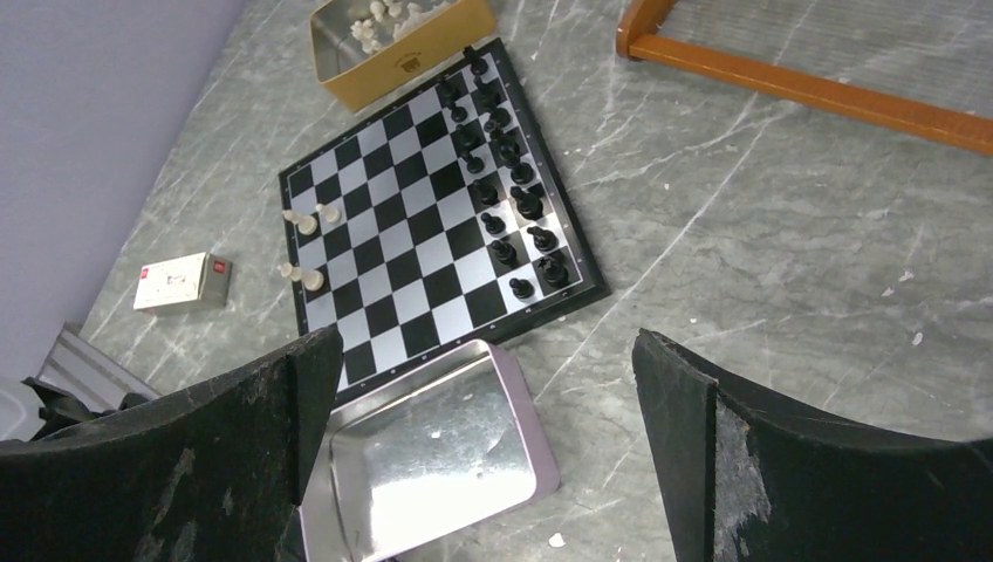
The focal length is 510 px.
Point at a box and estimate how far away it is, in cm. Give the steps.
Pixel: (184, 281)
Edges: (178, 258), (186, 311)
Size in the image = √((186 − 178)² + (311 − 258)²) = 54 px
Actual size ≈ 6.0 cm
Distance = focal length × actual size / size in the image = 510 × 6.0 / 54 = 56.7 cm
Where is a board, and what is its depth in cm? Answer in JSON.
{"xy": [415, 293], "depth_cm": 44.0}
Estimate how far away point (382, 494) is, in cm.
41.2
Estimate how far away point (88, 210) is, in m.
0.65
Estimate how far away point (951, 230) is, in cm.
31.2
